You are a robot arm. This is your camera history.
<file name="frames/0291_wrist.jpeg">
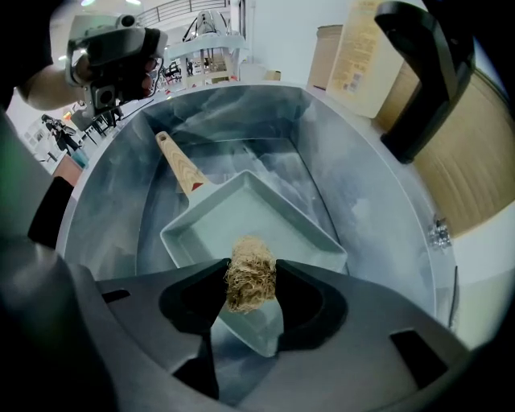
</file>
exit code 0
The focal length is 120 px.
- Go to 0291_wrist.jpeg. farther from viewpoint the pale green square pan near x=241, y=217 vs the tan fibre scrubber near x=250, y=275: The pale green square pan.
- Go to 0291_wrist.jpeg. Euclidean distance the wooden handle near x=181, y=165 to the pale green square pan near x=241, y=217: 12 centimetres.
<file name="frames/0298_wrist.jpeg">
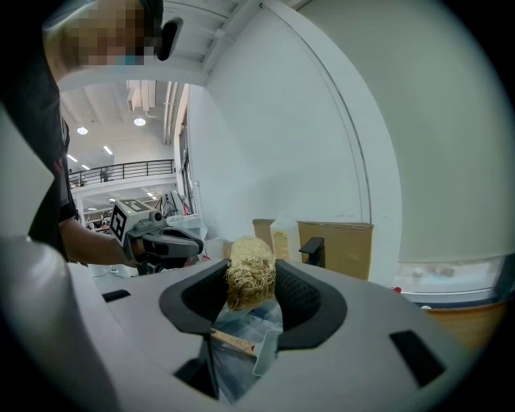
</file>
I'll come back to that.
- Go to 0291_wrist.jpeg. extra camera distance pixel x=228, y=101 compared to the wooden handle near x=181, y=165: 3 centimetres.
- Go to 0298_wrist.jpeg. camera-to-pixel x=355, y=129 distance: 28 centimetres.
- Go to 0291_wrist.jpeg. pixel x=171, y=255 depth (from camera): 12 centimetres.
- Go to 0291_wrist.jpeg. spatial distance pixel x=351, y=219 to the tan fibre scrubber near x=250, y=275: 16 centimetres.
